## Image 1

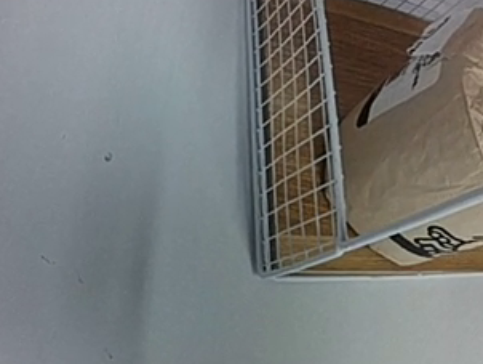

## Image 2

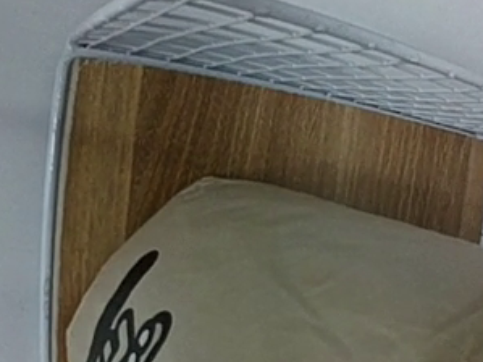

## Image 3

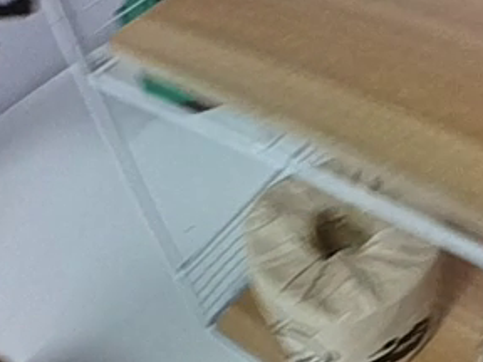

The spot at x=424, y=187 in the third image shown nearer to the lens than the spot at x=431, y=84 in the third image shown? yep
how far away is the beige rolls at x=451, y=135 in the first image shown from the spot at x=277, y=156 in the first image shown They're about 11.3 cm apart.
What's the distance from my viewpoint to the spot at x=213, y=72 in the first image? Around 31.7 cm.
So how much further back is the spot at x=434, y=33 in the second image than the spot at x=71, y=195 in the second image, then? By about 8.1 cm.
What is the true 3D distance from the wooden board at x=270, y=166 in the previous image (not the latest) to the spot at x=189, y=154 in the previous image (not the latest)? roughly 2.9 cm
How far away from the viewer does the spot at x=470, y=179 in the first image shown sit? The camera is 21.3 cm from the spot at x=470, y=179 in the first image shown.
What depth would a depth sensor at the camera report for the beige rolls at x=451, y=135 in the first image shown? Somewhere near 21.5 cm.
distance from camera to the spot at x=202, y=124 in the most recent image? About 20.7 cm.
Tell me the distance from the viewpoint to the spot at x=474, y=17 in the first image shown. The camera is 23.4 cm from the spot at x=474, y=17 in the first image shown.
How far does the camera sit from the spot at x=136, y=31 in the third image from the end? Depth: 30.6 cm.
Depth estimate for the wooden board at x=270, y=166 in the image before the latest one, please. Depth: 18.5 cm.
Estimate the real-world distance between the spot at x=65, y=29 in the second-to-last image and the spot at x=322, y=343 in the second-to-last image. I get 12.6 cm.
